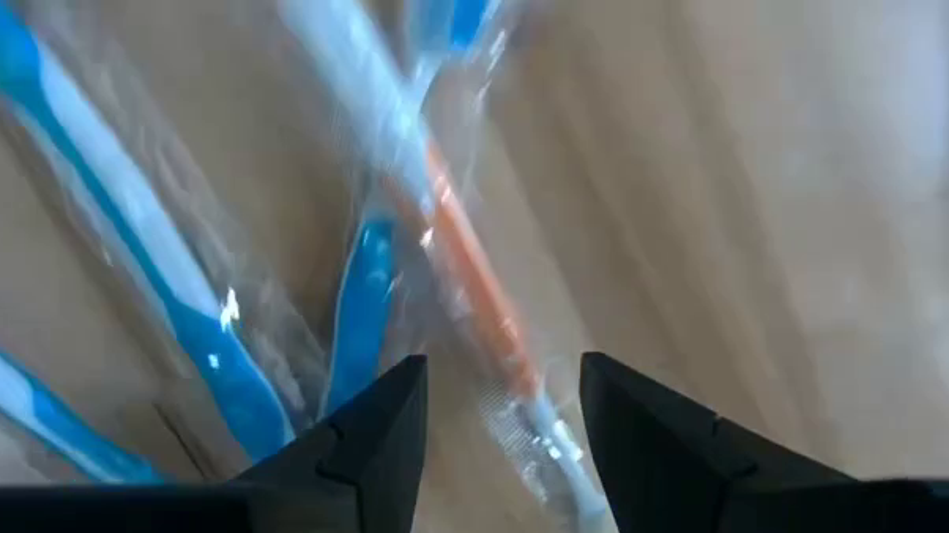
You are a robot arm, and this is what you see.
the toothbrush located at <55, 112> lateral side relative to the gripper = Left.
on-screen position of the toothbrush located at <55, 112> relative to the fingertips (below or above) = Above.
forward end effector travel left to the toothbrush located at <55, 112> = 11 millimeters.
